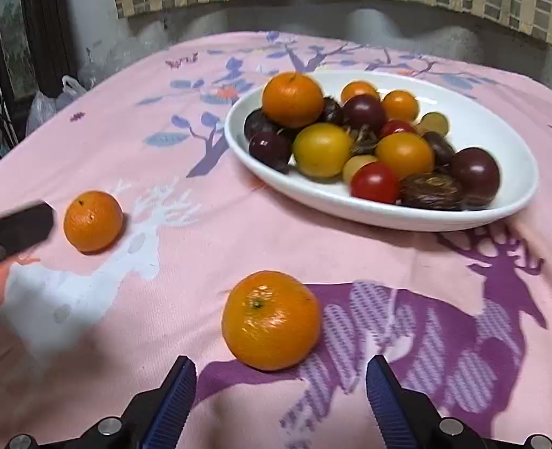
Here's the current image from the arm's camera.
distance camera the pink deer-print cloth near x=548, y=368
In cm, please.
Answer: 11.7
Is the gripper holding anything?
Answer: No, the gripper isn't holding anything.
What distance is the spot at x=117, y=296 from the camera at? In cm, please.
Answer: 17.3
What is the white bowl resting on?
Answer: A pink patterned tablecloth.
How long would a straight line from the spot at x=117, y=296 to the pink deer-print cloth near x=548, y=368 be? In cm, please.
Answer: 24.6
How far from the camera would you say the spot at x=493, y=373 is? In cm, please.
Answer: 12.1
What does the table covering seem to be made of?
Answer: Fabric or a cloth-like material.
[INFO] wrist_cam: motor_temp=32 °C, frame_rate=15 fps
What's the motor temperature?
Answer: 32 °C
